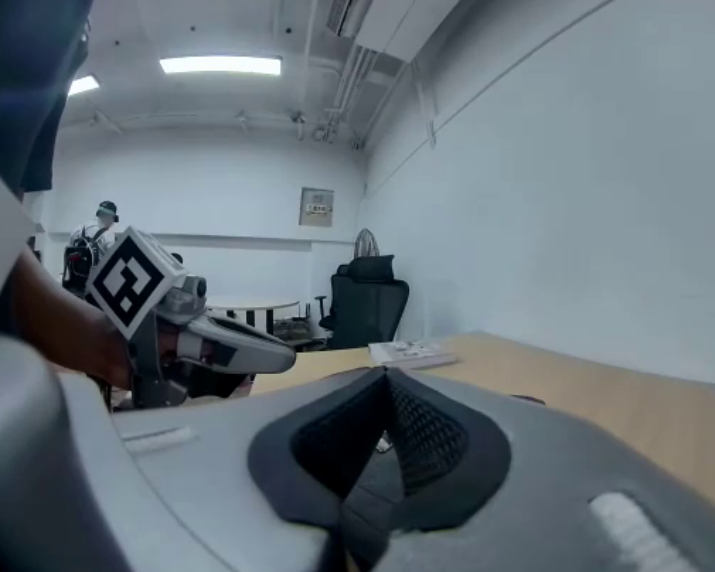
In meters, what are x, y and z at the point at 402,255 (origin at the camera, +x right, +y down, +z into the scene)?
(0.396, -0.267, 1.827)

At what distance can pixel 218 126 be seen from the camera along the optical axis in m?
2.33

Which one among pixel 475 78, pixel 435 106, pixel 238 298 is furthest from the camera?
pixel 238 298

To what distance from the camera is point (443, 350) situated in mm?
676

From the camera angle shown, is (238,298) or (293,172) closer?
(238,298)

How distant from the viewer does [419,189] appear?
1.52 m

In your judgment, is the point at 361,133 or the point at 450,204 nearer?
the point at 450,204

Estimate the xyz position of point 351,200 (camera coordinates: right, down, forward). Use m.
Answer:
(-0.100, -1.237, 2.945)

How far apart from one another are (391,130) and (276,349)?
252.9 centimetres

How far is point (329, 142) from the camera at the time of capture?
2750mm

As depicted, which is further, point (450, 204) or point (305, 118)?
point (305, 118)

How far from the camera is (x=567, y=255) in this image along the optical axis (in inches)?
21.61

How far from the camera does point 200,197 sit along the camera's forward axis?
7.976 feet

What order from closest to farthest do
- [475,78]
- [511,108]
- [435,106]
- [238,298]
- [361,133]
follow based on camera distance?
[511,108] < [475,78] < [435,106] < [238,298] < [361,133]

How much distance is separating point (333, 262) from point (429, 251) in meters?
1.76

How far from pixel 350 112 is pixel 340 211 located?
133.2cm

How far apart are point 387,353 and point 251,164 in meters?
3.06

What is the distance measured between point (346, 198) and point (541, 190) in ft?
8.64

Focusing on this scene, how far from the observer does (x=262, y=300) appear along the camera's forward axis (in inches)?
75.41

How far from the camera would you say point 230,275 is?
106.08 inches

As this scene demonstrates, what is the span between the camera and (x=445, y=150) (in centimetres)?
118.0

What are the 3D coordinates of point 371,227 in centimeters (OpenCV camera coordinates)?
(16.9, -73.3, 258.7)

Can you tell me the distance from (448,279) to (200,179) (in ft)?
10.67
